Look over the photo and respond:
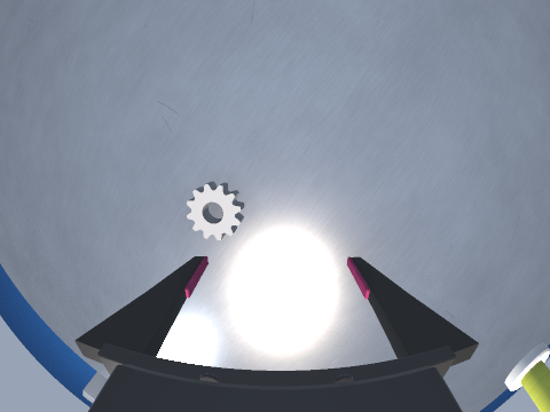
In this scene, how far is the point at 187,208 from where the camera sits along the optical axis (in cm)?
13.7

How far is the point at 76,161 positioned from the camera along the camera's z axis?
0.14 m

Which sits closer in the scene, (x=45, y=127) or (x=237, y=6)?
(x=237, y=6)

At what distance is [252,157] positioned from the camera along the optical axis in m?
0.13

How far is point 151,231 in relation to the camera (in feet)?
0.47

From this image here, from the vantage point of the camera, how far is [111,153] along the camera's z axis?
0.435ft

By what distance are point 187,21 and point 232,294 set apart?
17.7 centimetres

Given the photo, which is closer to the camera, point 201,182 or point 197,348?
point 201,182

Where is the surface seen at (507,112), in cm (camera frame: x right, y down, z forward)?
(16.4, -6.6, 10.4)

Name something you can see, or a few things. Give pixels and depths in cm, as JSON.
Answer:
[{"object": "gear", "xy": [205, 215], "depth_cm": 13.0}]

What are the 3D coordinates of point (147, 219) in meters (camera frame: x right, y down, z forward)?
(-0.083, 0.009, 0.141)

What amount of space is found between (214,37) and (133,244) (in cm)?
14.4

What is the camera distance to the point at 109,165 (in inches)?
5.30

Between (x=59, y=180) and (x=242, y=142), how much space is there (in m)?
0.16

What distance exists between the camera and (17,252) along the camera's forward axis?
0.561 feet

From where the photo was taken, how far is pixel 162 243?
14.4 cm

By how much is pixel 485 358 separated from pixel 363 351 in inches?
7.04
